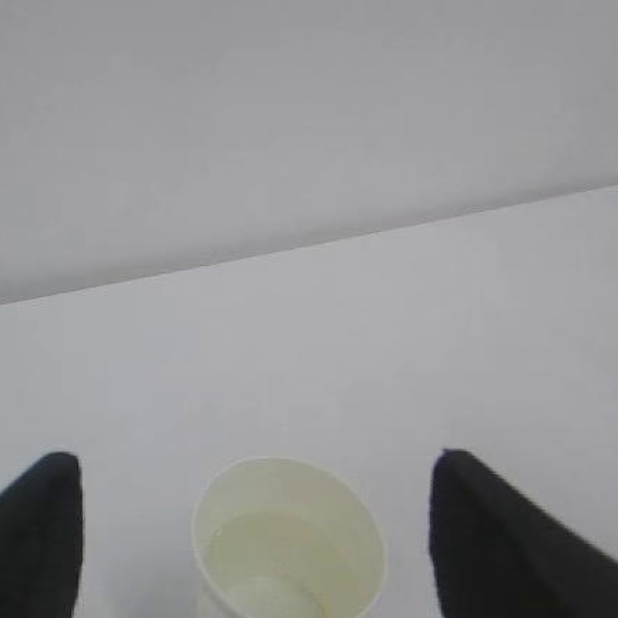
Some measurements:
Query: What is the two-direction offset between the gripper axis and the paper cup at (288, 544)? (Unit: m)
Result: 0.015m right, 0.126m down
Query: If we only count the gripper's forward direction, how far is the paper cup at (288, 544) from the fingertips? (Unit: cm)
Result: 14.6cm
